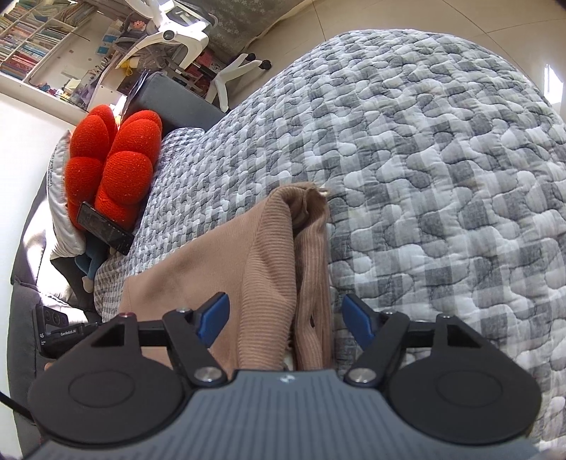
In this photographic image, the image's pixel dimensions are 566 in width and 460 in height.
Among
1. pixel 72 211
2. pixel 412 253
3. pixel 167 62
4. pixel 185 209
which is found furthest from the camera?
pixel 167 62

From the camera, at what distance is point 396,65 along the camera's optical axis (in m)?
0.195

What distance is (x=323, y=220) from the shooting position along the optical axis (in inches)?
6.69

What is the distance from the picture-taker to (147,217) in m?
0.477

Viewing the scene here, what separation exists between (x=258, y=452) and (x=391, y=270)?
0.137 metres

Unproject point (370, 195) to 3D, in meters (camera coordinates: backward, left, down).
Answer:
(-0.175, -0.059, -0.027)

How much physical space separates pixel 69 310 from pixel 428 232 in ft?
3.644

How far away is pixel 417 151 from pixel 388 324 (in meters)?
0.134

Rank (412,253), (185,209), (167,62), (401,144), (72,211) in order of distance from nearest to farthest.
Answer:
(412,253), (401,144), (185,209), (72,211), (167,62)

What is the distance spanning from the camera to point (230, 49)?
158.1 cm

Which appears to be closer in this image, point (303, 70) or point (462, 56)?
point (462, 56)

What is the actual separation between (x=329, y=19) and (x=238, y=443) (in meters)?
1.579

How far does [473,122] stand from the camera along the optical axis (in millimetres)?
139

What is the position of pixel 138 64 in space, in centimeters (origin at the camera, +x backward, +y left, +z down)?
(-100.1, 77.3, -89.4)

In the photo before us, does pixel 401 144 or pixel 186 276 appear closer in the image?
pixel 401 144

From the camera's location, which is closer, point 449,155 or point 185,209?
point 449,155

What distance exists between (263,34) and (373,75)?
1.856 metres

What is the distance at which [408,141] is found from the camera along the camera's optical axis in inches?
6.63

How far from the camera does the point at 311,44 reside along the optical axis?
1066 mm

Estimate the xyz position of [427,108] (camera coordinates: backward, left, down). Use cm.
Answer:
(-16.7, -11.1, -9.9)

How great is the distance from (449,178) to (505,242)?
0.181 feet

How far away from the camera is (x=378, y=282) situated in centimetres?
15.3

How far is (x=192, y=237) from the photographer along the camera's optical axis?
326mm
